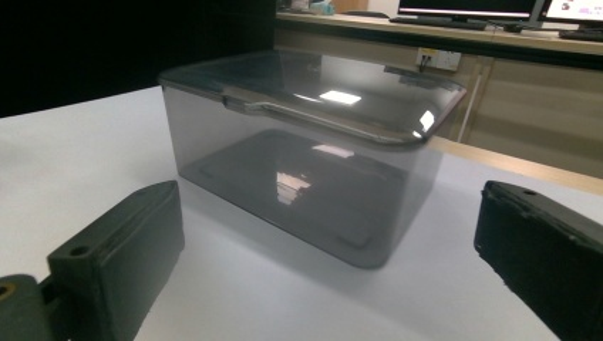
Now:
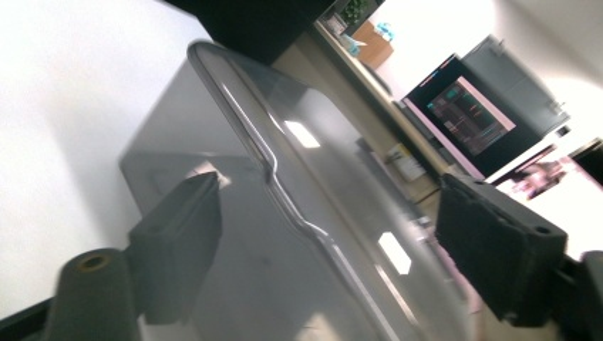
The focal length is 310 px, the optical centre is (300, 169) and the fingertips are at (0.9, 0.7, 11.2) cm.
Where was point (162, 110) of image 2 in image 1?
[174, 126]
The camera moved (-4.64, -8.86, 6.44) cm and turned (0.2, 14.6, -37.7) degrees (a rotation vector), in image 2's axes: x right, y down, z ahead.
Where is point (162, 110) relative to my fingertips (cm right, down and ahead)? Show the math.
Match in image 1: (174, 126)
Lens distortion: small
With the camera's turn undone = (174, 126) rotated by (-0.2, -14.6, 37.7) degrees = (139, 17)
Shift in y = 17 - 110 = -93 px
Pixels from centre = 17 - 169 = -152 px
Depth = (focal length * move down - pixels from centre * move ahead) / shift = (310 * (-8.86) - (-152) * 6.44) / (-93) = (-2746.6 - (-978.88)) / (-93) = -1767.72 / (-93) = 19.0 cm
Right of the camera = (x - centre x) * depth / focal length = (162 - 300) * 19.0 / 310 = -8.5 cm
Down from the camera = (y - centre y) * depth / focal length = (110 - 169) * 19.0 / 310 = -3.6 cm
Offset = (right, down, depth) - fingertips = (-8.5, -3.6, 19.0) - (0.9, 0.7, 11.2) = (-9.4, -4.3, 7.8) cm
Would the fingertips close on that exact spot? no
